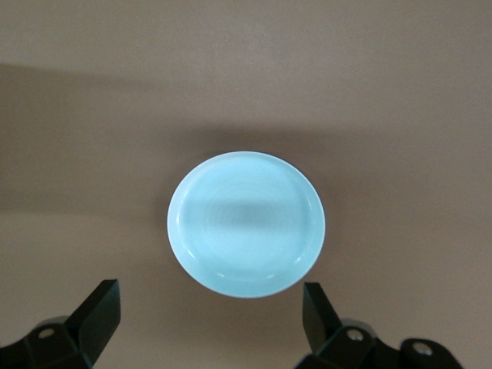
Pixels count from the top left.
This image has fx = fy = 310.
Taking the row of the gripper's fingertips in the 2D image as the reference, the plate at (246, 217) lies above it.
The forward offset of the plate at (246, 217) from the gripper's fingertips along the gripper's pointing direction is 21.7 cm.
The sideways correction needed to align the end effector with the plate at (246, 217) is 2.7 cm right.
